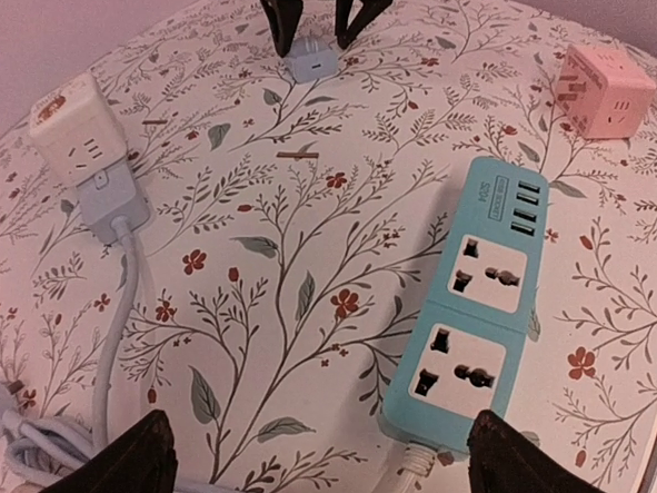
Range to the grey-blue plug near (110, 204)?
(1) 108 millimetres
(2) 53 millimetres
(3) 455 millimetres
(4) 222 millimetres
4
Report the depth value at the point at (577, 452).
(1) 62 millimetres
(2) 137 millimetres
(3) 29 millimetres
2
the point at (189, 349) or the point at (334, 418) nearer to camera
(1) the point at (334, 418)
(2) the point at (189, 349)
1
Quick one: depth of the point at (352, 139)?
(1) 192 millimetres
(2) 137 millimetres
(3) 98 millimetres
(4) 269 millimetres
4
